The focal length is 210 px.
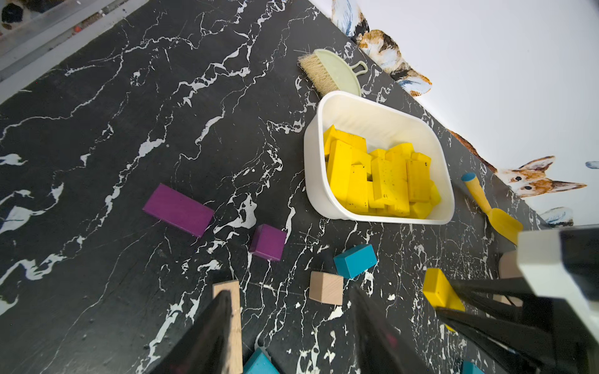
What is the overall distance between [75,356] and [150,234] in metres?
0.10

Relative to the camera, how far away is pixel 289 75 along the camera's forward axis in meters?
0.34

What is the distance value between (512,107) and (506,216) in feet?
0.74

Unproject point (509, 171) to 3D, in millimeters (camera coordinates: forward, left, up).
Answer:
(570, -592, 27)

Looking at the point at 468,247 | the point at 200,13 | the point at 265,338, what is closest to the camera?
the point at 265,338

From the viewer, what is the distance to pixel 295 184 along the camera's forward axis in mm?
290

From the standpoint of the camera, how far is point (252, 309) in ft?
0.73

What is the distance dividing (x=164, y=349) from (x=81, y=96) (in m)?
0.24

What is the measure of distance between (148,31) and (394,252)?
0.45 m

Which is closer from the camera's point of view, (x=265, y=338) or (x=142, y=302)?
(x=142, y=302)

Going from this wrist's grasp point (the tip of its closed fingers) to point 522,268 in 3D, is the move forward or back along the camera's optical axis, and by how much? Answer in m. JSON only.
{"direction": "forward", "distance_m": 0.032}

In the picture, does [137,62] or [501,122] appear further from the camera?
[501,122]

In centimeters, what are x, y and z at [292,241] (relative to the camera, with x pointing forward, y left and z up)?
(26.4, 0.1, -6.9)

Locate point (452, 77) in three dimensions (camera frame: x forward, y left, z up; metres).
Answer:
(0.454, -0.346, 0.213)

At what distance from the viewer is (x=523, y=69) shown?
399 mm

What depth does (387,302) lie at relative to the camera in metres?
0.30

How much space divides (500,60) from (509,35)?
0.134 ft

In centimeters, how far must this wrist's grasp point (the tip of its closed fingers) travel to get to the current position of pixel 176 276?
16.1

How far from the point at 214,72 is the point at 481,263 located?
58.1 centimetres

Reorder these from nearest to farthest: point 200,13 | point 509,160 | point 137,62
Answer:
point 137,62 → point 200,13 → point 509,160

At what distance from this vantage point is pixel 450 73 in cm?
45.0

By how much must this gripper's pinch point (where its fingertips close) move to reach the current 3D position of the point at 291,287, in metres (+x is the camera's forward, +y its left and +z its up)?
(0.152, 0.002, -0.066)

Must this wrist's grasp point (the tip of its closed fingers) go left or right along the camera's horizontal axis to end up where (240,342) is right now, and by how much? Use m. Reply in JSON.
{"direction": "left", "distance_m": 0.050}

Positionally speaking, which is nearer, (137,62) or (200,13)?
(137,62)

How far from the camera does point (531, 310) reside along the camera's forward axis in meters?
0.18

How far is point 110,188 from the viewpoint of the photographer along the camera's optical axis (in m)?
0.20

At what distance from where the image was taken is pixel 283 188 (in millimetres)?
279
